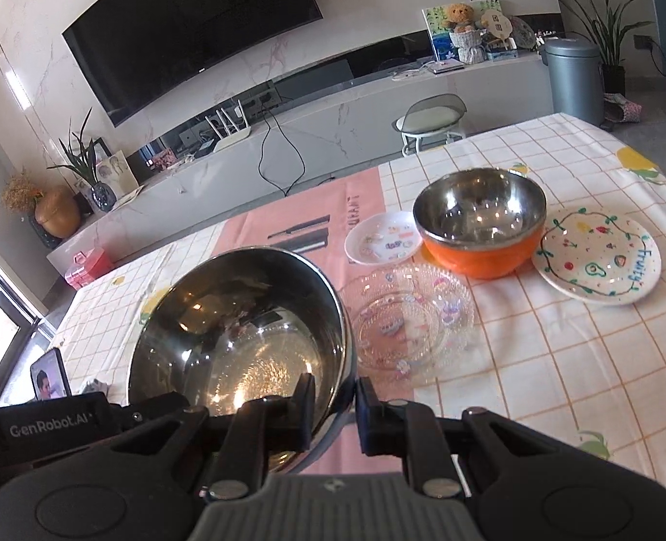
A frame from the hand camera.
Find which of the orange steel-lined bowl seen at (479, 228) and the small white dish seen at (381, 239) lies farther from the camera.

the small white dish

Tell me the distance between the grey bin seen at (574, 76) and the stool seen at (432, 119). Measure in inches.

25.5 inches

For my depth test, please say which of the grey bin seen at (574, 76) and the checked tablecloth seen at (559, 359) is the farther object.

the grey bin

How far off is the spot at pixel (405, 302) from whoever took this picture (inches)?

13.6 inches

Tell me which of the spot at pixel (149, 371) and the low TV cabinet seen at (342, 113) sits nearer to the lens.

the spot at pixel (149, 371)

Tell me the distance from the viewpoint to the spot at pixel (170, 118). Measure in inches.

65.7 inches

